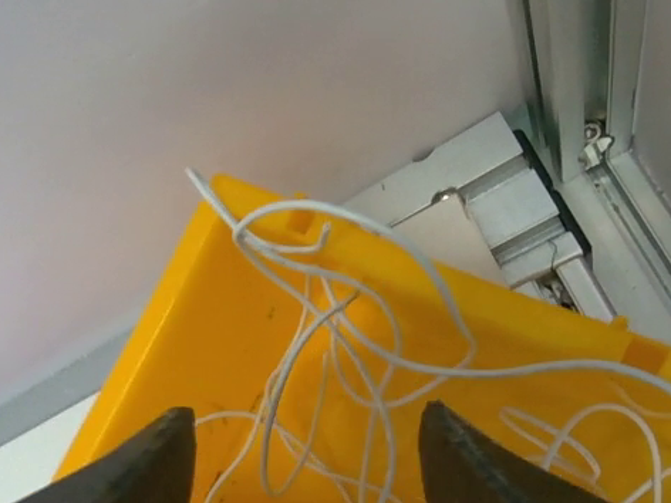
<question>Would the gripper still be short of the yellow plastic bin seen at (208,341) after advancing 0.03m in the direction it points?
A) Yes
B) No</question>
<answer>A</answer>
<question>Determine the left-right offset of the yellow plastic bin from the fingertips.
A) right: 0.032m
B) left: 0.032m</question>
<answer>B</answer>
